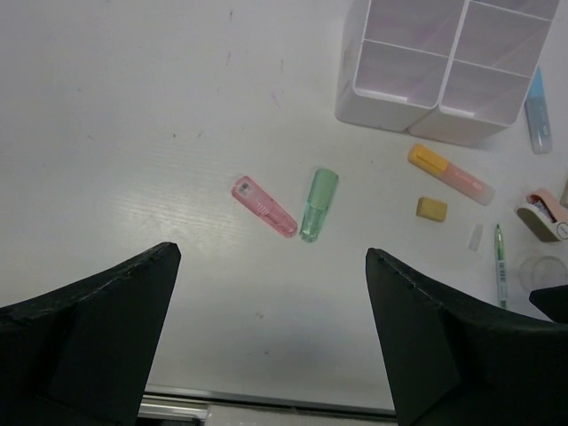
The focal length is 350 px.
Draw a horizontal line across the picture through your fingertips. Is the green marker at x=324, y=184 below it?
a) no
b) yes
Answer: a
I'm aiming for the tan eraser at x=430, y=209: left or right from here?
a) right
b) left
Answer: a
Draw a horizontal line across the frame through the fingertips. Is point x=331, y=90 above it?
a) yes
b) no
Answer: a
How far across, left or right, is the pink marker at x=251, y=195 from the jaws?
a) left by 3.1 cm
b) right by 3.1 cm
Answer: a
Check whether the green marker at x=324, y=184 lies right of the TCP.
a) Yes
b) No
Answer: a
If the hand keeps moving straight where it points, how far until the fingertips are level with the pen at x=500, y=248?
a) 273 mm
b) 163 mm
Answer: b
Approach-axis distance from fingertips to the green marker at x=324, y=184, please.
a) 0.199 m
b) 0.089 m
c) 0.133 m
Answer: a
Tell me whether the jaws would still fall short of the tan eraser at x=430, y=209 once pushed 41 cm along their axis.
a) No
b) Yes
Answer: a
